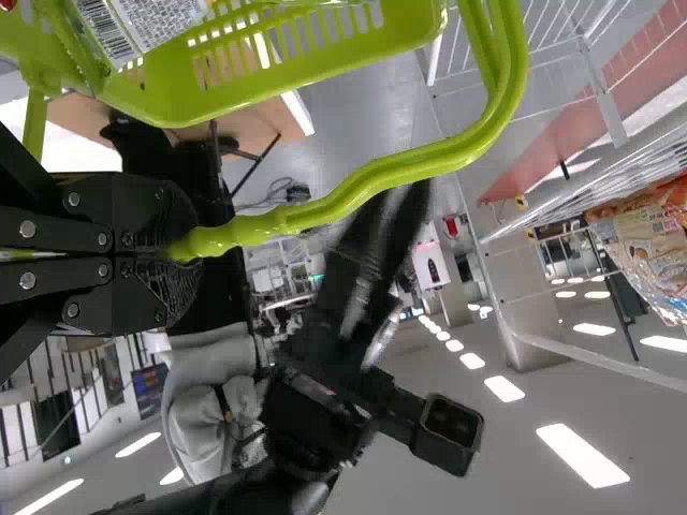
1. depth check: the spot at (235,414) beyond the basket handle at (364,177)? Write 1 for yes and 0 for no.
1
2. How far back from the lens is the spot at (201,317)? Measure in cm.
Approx. 143.7 centimetres
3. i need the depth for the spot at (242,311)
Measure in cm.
Approx. 150.4 centimetres
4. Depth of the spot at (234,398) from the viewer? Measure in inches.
Approx. 54.6 inches
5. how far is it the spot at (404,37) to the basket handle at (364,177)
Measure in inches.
Approx. 8.3 inches
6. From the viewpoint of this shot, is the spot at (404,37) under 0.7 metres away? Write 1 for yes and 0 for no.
1
